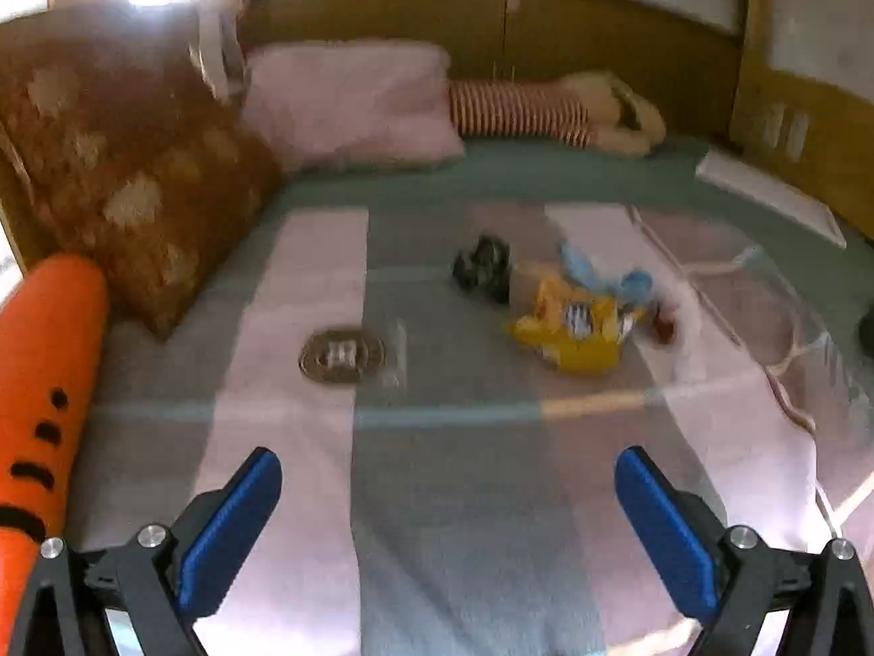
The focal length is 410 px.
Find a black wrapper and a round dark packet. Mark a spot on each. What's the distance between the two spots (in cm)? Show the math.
Black wrapper: pixel (482, 267), depth: about 42.2 cm
Round dark packet: pixel (343, 356), depth: about 37.2 cm
Offset in the image plane: about 15.9 cm
Depth offset = 42.2 - 37.2 = 5.0 cm
Straight-line distance = sqrt(offset in the image plane^2 + depth offset^2) = sqrt(15.9^2 + 5.0^2) = 16.7 cm
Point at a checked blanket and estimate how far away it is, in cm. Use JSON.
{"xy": [450, 541], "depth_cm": 24.5}
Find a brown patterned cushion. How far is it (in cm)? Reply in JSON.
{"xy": [129, 174], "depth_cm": 34.6}
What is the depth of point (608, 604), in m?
0.21
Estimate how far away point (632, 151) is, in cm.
91.2
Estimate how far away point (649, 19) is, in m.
1.01
